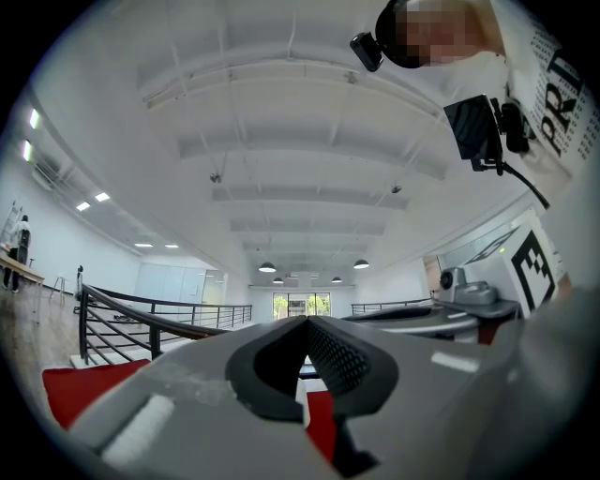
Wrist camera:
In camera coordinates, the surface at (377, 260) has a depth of 5237 millimetres.
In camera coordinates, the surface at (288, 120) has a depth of 1704 millimetres.
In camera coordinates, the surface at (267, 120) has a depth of 1679 millimetres.
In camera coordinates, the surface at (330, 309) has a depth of 6445 millimetres.
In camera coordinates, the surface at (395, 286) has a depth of 4307 millimetres.
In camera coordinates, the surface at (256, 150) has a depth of 1997 millimetres.
